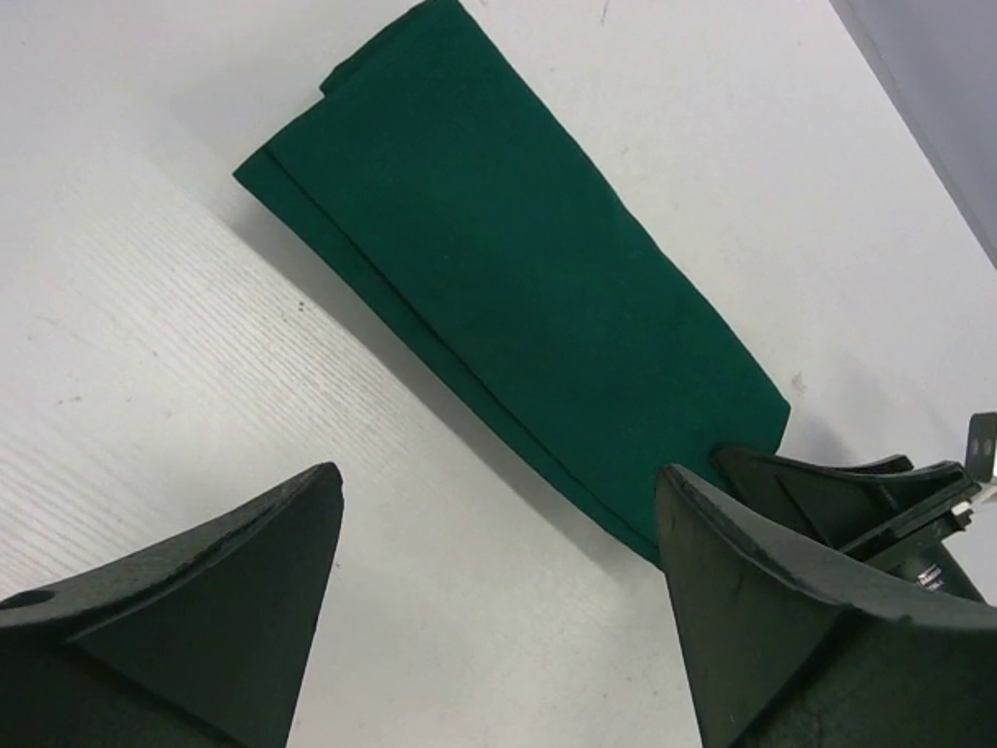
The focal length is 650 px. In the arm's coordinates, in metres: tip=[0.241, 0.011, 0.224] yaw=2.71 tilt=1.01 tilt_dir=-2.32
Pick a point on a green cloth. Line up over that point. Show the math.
Green cloth: pixel (435, 184)
Where the gripper would land: (337, 449)
Offset right in the image ≈ 0.038 m
Offset up in the image ≈ 0.134 m
Image right, in the arm's axes = (cos(yaw), sin(yaw)) = (cos(2.71), sin(2.71)) = (-0.908, 0.418)
Image up, in the arm's axes = (-sin(yaw), cos(yaw)) = (-0.418, -0.908)
Move = offset right × image right + offset up × image up = 0.038 × (-0.908, 0.418) + 0.134 × (-0.418, -0.908) = (-0.091, -0.106) m
Goal = tip + move = (0.241, 0.011) + (-0.091, -0.106) = (0.150, -0.095) m
Length of the move = √((-0.091)² + (-0.106)²) = 0.140 m
Lined up before the move (within 0.02 m)? 0.140 ≥ 0.02, so no
